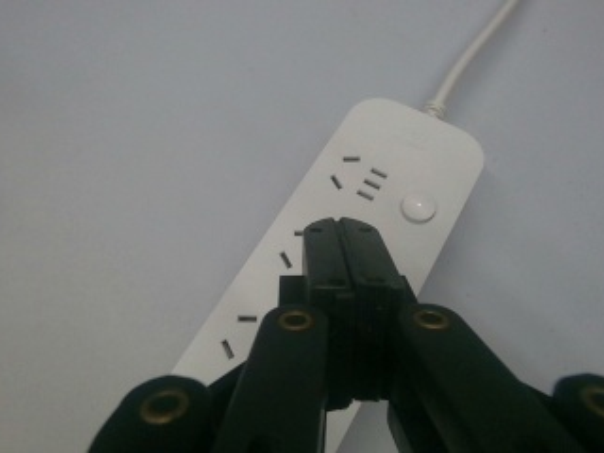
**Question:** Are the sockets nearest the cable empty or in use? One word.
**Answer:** Empty

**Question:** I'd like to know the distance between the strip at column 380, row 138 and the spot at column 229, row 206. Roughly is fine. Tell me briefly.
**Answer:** Best guess: 84 mm.

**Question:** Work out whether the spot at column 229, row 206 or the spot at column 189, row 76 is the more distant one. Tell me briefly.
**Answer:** The farther one is the spot at column 189, row 76.

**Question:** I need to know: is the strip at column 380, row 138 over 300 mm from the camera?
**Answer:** No.

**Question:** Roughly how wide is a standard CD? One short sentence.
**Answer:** A standard CD is 12 cm across.

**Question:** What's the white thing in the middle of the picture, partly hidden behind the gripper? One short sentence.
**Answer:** It's a white power strip with several sockets.

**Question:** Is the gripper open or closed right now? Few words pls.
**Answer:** Closed, fingertips together.

